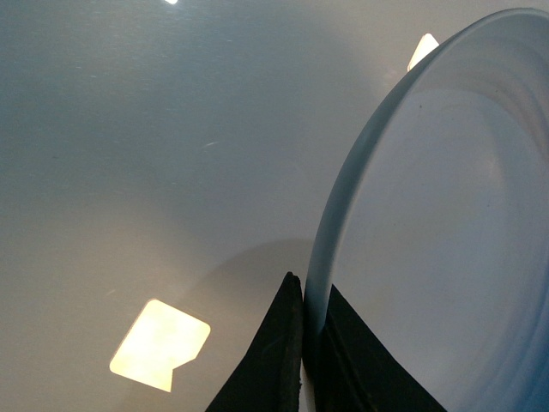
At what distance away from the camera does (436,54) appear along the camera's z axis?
9.3 cm

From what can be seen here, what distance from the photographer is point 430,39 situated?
0.320 m

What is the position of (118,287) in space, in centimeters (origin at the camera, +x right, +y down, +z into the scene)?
(-8.8, 4.3, 19.4)

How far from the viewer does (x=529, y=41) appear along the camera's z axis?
0.129m

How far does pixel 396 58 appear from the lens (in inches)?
11.73

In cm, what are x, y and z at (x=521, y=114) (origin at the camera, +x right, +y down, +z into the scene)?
(11.5, -4.4, 15.7)

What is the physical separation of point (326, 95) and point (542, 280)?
0.597ft

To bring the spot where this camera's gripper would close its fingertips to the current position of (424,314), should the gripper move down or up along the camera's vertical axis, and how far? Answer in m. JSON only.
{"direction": "down", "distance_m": 0.024}

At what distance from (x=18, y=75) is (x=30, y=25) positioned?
2.7 cm

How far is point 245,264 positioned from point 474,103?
156 millimetres

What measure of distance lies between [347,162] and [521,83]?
112mm

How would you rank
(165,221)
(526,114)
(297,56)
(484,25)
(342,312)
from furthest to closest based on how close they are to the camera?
1. (297,56)
2. (165,221)
3. (526,114)
4. (484,25)
5. (342,312)

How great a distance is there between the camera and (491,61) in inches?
5.14

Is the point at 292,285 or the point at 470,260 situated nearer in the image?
the point at 292,285

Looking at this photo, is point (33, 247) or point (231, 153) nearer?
point (33, 247)

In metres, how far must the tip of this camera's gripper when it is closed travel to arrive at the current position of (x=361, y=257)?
0.030

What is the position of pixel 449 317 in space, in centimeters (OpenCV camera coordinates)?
(8.2, 5.0, 15.9)

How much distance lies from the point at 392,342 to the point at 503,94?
0.116 meters

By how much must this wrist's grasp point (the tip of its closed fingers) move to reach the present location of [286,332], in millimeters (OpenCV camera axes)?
(-6, 5, -27)

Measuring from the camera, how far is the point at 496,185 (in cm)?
16.2

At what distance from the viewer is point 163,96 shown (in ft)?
0.674

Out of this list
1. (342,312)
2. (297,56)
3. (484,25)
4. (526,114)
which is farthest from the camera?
(297,56)

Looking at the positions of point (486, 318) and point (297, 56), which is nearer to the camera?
point (486, 318)

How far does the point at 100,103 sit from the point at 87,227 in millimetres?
70

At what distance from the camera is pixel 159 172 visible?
0.204 meters

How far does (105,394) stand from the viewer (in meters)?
0.188

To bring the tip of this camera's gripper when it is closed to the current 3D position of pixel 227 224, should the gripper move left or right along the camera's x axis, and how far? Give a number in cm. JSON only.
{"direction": "left", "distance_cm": 3.9}
